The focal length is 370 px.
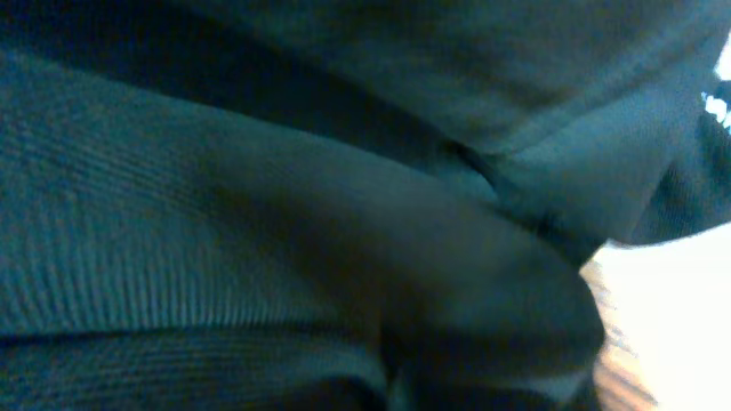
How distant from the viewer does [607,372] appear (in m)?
0.151

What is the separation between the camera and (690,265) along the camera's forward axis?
0.456ft

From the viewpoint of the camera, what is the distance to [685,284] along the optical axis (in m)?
0.139

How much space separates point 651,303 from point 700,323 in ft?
0.050

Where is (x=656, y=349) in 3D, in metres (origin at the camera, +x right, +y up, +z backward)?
(0.114, -0.057, -0.143)

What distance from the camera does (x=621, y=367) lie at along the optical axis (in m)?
0.148

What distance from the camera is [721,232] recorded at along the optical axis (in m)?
0.135

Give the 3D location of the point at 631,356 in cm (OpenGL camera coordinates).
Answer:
(10.8, -6.1, -14.7)

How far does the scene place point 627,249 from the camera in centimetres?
15.0

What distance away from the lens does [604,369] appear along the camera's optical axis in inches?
5.97

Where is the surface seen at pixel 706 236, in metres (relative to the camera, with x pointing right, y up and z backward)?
(0.128, -0.012, -0.137)

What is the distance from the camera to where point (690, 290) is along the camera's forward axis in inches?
5.45

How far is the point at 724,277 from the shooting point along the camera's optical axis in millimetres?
134
